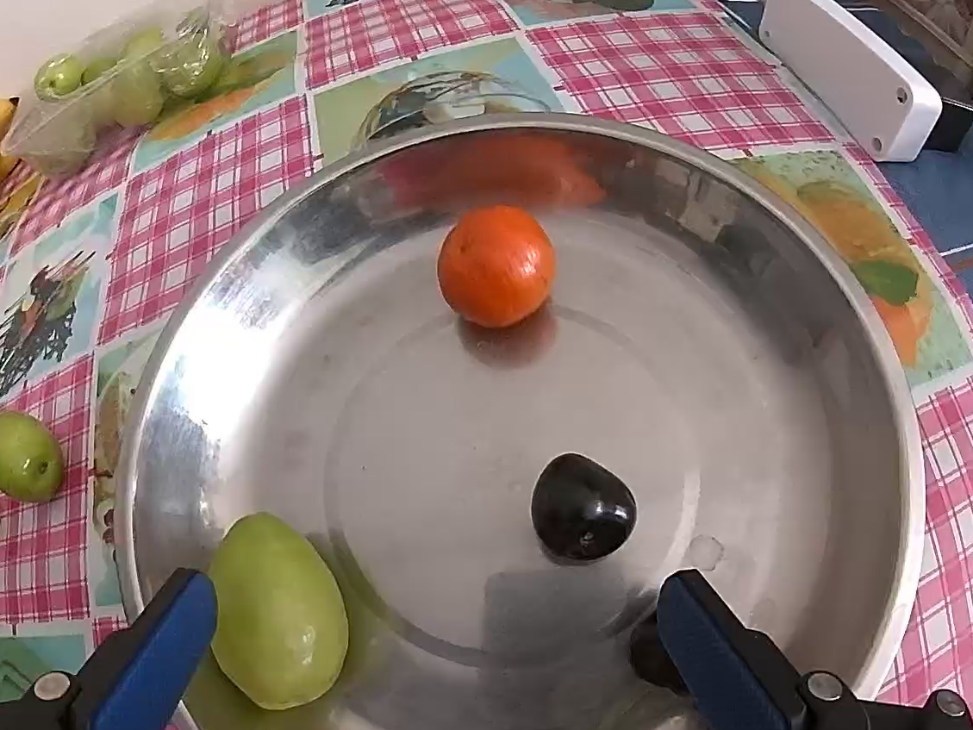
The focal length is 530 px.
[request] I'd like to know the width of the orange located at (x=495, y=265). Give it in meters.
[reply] approximately 0.03 m
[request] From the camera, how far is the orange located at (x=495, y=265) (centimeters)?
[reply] approximately 15 cm
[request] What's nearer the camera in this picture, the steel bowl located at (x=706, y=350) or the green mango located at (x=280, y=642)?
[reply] the green mango
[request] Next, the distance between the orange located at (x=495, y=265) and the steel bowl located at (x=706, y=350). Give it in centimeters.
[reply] approximately 7 cm
